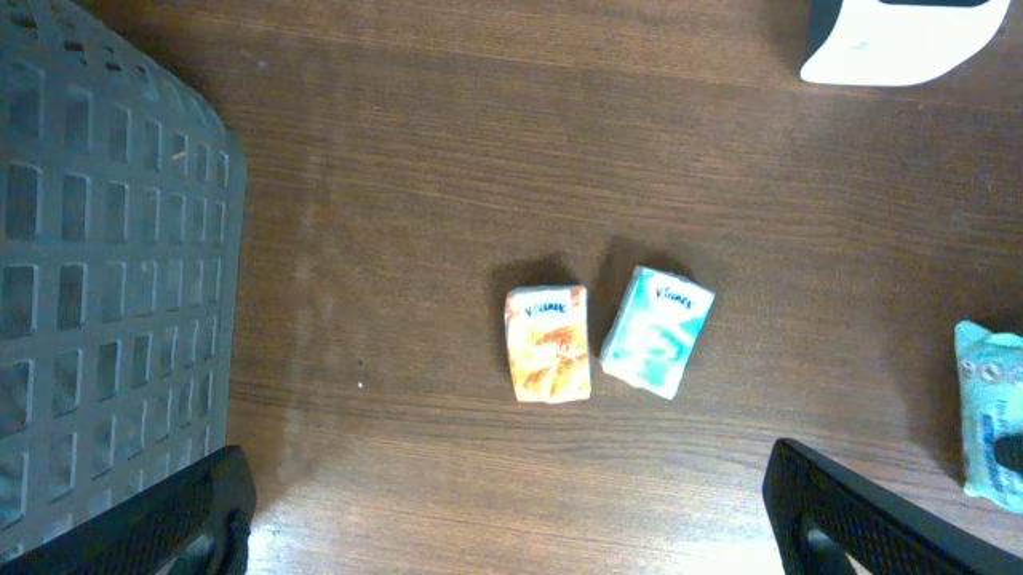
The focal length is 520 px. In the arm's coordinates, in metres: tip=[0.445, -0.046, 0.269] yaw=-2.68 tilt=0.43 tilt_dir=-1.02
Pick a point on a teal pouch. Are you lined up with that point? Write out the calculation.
Teal pouch: at (988, 352)
Spot straight below the gripper: (525, 330)
Gap right in the picture ~ 0.309 m
Gap up in the picture ~ -0.011 m
Picture right, in the arm's axes = (cos(yaw), sin(yaw)) = (cos(-2.68), sin(-2.68)) = (-0.895, -0.445)
Picture up, in the arm's axes = (-sin(yaw), cos(yaw)) = (0.445, -0.895)
Move = gap right * picture right + gap up * picture up = 0.309 * (-0.895, -0.445) + (-0.011) * (0.445, -0.895) = (-0.281, -0.128) m
Goal = tip + move = (0.445, -0.046) + (-0.281, -0.128) = (0.164, -0.174) m
Distance to move = sqrt((-0.281)**2 + (-0.128)**2) = 0.309 m
Lined up (within 0.02 m)? 0.309 >= 0.02, so no
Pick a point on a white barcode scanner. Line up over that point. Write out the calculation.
White barcode scanner: at (889, 42)
Spot straight below the gripper: (525, 330)
Gap right in the picture ~ 0.213 m
Gap up in the picture ~ 0.177 m
Picture right, in the arm's axes = (cos(yaw), sin(yaw)) = (cos(-2.68), sin(-2.68)) = (-0.895, -0.445)
Picture up, in the arm's axes = (-sin(yaw), cos(yaw)) = (0.445, -0.895)
Move = gap right * picture right + gap up * picture up = 0.213 * (-0.895, -0.445) + 0.177 * (0.445, -0.895) = (-0.112, -0.253) m
Goal = tip + move = (0.445, -0.046) + (-0.112, -0.253) = (0.333, -0.299) m
Distance to move = sqrt((-0.112)**2 + (-0.253)**2) = 0.277 m
Already lined up (within 0.02 m)? 0.277 >= 0.02, so no
